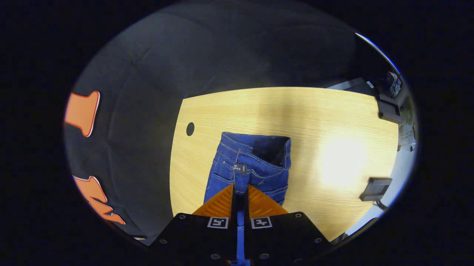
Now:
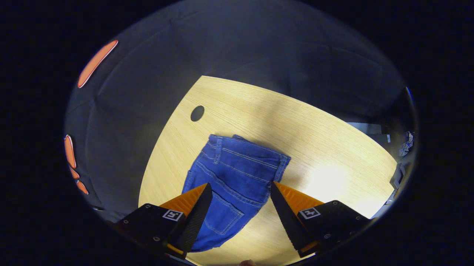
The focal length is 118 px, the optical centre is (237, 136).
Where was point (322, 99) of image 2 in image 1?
[295, 77]
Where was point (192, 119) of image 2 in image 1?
[188, 134]
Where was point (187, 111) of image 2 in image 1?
[182, 130]
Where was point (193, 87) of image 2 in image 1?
[181, 110]
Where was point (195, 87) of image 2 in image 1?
[182, 110]
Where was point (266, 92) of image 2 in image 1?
[230, 93]
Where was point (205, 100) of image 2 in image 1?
[193, 117]
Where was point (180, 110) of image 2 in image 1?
[178, 132]
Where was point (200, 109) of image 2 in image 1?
[191, 125]
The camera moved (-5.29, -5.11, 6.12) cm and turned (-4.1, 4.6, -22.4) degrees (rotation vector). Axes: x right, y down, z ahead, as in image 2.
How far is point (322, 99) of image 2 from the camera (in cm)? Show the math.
Match in image 1: (295, 77)
Lens distortion: too large to triangulate
Depth by eye: about 55.7 cm
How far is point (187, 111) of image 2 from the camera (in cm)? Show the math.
Match in image 1: (182, 130)
Lens distortion: too large to triangulate
Depth by eye: about 36.0 cm
